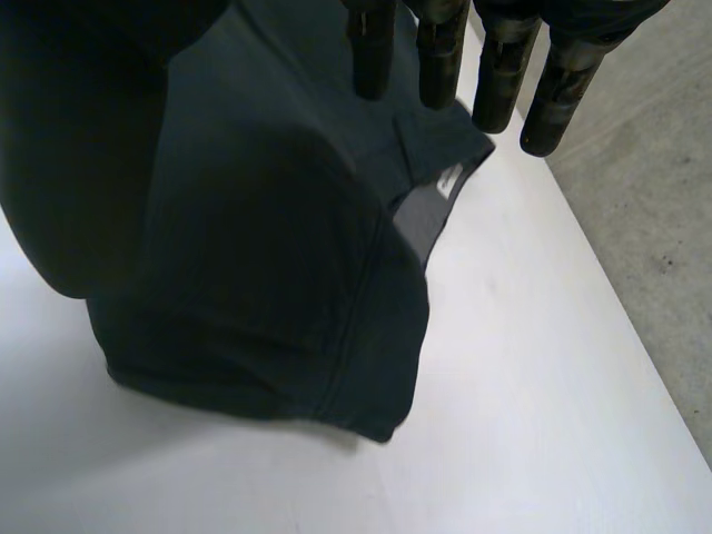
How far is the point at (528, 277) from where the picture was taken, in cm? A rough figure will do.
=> Roughly 45 cm.
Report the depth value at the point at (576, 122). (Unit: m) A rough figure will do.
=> Roughly 0.66 m.
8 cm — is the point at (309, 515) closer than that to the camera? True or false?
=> False
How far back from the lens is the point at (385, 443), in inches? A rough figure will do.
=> That's 9 in.
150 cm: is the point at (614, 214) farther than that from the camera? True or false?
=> False
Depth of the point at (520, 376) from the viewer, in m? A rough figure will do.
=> The point at (520, 376) sits about 0.35 m away.
